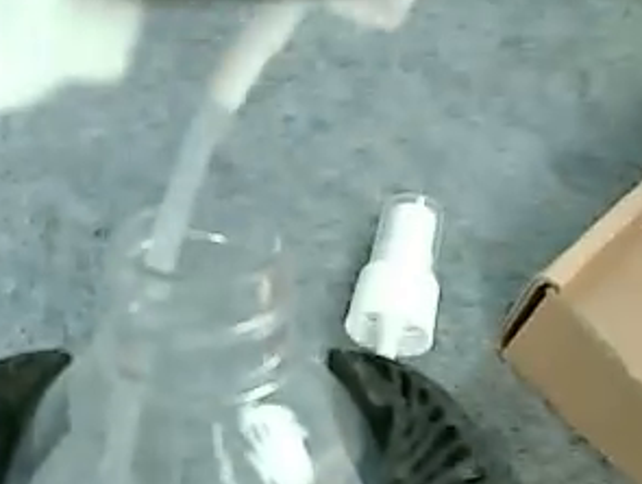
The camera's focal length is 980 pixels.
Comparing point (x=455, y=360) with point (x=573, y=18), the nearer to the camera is point (x=455, y=360).
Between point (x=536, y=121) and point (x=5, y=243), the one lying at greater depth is point (x=536, y=121).
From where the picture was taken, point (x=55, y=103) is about 29.1 cm away.
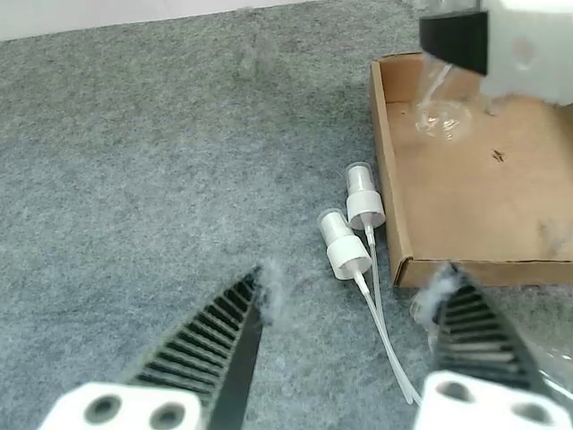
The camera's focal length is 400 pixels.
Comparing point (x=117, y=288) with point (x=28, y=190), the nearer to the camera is point (x=117, y=288).
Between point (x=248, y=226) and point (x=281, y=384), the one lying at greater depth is point (x=248, y=226).
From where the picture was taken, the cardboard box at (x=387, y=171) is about 23.6 cm away.
